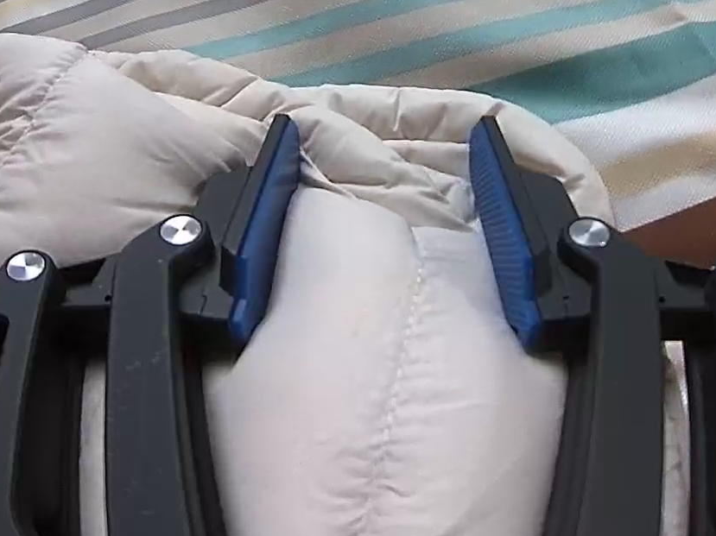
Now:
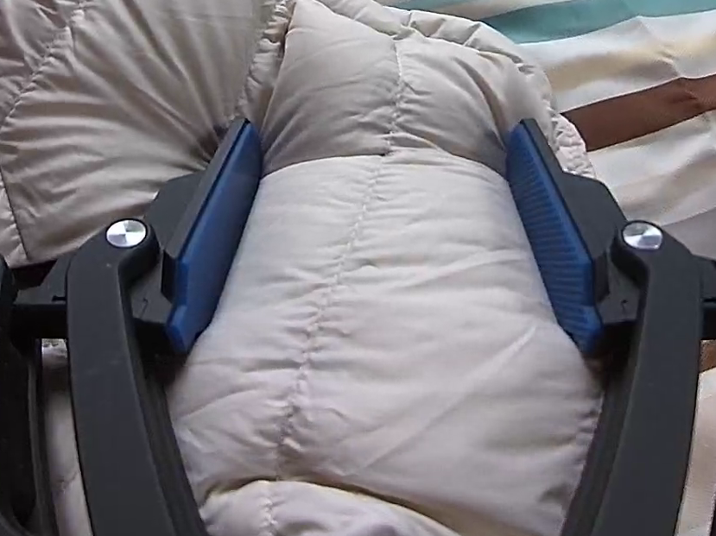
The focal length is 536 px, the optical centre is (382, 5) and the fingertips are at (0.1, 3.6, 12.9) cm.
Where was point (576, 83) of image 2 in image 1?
[647, 183]
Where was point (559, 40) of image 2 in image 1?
[619, 112]
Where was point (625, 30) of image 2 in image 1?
[709, 93]
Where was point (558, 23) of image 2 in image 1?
[616, 82]
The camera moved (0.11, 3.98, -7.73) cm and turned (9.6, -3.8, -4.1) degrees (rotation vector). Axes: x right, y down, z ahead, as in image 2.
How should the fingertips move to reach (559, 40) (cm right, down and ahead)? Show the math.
Match in image 1: (619, 112)
Lens distortion: significant, but it mostly cancels in the depth
With the camera's turn undone = (619, 112) rotated by (-9.6, 3.8, 4.1) degrees = (665, 235)
Parallax in y = 235 - 40 = 195 px
Pixels from centre = 235 - 5 = 230 px
Depth = (focal length * move down - pixels from centre * move ahead) / parallax = (536 * 3.98 - 230 * (-7.73)) / 195 = (2133.28 - (-1777.9)) / 195 = 3911.18 / 195 = 20.1 cm
Right of the camera: about 6.9 cm
Down from the camera: about 1.4 cm
From the fingertips = (right, down, depth) - fingertips = (6.9, 1.4, 20.1) - (0.1, 3.6, 12.9) = (6.8, -2.2, 7.2) cm
Between the fingers? no
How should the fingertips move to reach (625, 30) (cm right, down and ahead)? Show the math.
Match in image 1: (709, 93)
Lens distortion: significant, but it mostly cancels in the depth
With the camera's turn undone = (709, 93) rotated by (-9.6, 3.8, 4.1) degrees = (766, 222)
Parallax in y = 222 - 30 = 192 px
Pixels from centre = 222 - 5 = 217 px
Depth = (focal length * move down - pixels from centre * move ahead) / parallax = (536 * 3.98 - 217 * (-7.73)) / 192 = (2133.28 - (-1677.41)) / 192 = 3810.69 / 192 = 19.8 cm
Right of the camera: about 9.7 cm
Down from the camera: about 1.0 cm
From the fingertips = (right, down, depth) - fingertips = (9.7, 1.0, 19.8) - (0.1, 3.6, 12.9) = (9.6, -2.6, 6.9) cm
Between the fingers? no
